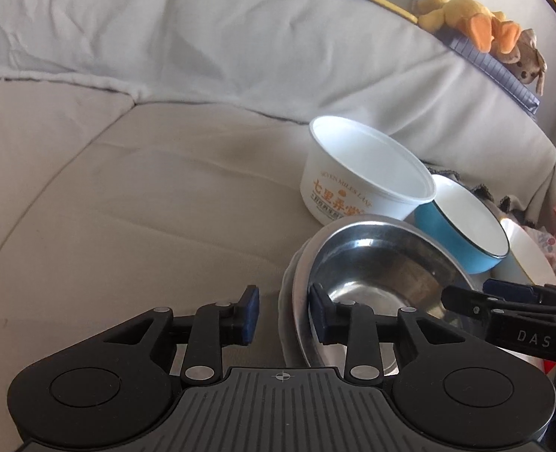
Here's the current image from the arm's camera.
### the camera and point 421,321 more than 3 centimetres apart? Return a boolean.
true

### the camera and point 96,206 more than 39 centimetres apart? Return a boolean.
false

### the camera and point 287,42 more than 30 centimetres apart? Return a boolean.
true

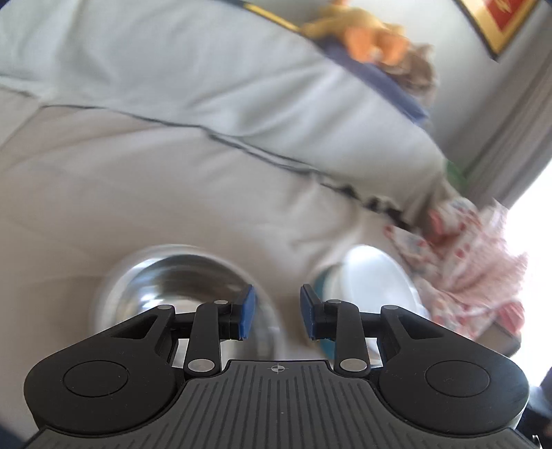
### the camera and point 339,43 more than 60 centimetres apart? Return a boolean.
false

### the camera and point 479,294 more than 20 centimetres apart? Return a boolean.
true

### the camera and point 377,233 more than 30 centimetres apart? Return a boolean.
true

